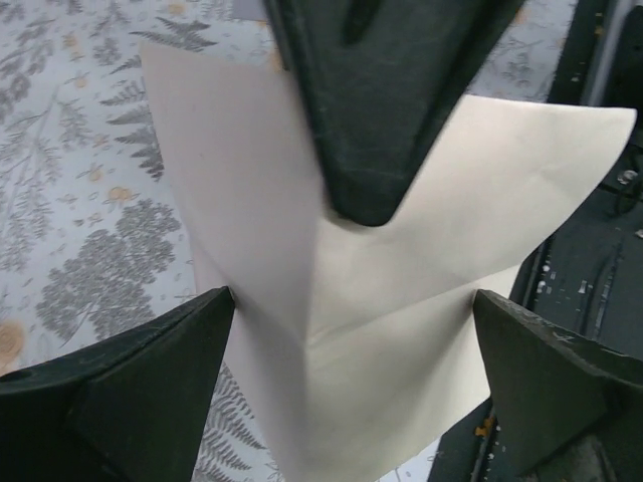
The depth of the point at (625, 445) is 6 centimeters.
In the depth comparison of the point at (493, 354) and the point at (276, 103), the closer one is the point at (276, 103).
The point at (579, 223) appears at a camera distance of 37 centimeters.
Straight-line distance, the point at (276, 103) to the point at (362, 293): 5 centimeters.
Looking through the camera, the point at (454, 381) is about 16 centimeters away.
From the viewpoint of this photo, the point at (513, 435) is 11 centimeters away.
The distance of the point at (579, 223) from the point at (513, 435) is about 33 centimeters.
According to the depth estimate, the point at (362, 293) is 11 centimeters from the camera.
